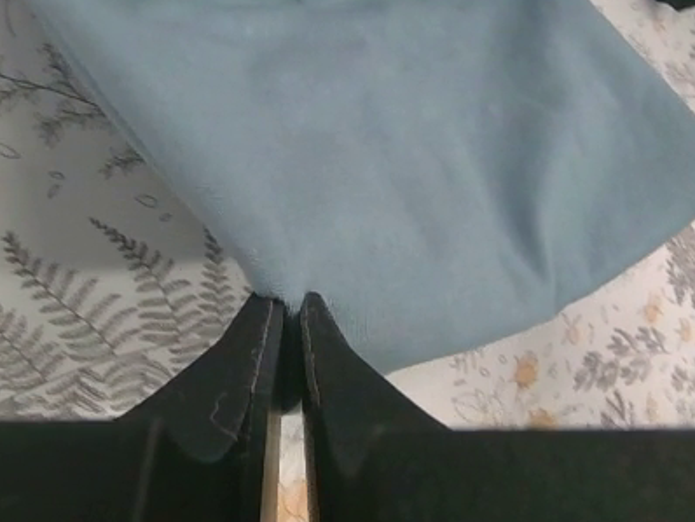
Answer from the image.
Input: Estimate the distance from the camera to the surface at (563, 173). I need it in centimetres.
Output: 25.8 cm.
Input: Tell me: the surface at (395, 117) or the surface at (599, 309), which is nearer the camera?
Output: The surface at (395, 117).
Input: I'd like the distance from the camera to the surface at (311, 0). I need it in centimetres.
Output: 26.4 cm.
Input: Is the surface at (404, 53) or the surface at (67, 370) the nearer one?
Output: The surface at (67, 370).
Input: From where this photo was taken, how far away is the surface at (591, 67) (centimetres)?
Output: 28.5 cm.
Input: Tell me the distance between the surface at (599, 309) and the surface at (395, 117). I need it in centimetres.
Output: 23.4 cm.
